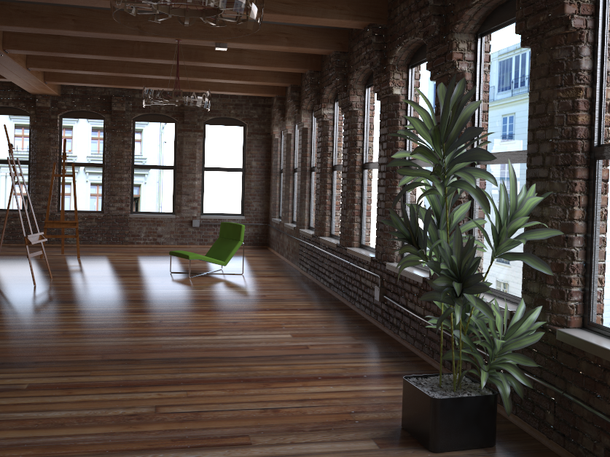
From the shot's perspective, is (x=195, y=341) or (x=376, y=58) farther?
(x=376, y=58)

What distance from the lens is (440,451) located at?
3.64 meters

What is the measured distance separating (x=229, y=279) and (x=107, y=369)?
15.2ft

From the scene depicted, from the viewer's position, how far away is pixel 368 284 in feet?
23.5

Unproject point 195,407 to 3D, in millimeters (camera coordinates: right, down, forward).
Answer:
(-708, 1156, 4250)

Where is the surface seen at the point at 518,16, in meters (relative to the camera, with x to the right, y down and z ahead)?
(1.36, -1.35, 4.03)

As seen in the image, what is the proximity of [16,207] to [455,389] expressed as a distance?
11.8m

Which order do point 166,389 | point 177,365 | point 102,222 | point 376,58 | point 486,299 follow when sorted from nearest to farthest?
point 486,299 → point 166,389 → point 177,365 → point 376,58 → point 102,222

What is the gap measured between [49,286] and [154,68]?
12.7ft

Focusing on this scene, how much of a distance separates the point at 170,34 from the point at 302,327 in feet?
12.1

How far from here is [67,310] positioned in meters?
7.11

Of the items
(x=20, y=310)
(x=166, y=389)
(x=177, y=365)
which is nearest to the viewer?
(x=166, y=389)

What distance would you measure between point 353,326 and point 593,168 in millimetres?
3580

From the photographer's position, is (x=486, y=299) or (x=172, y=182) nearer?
(x=486, y=299)

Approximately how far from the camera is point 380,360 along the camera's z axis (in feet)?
18.0

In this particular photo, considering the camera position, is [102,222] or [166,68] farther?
[102,222]

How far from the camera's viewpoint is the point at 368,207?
776 centimetres

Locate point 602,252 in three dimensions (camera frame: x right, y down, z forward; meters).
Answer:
(1.65, 0.13, 3.59)

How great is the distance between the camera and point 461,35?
16.4 ft

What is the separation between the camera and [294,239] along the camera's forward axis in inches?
446

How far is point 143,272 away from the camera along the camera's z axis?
1007 cm

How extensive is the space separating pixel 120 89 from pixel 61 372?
31.4 ft

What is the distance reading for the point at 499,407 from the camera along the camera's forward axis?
170 inches
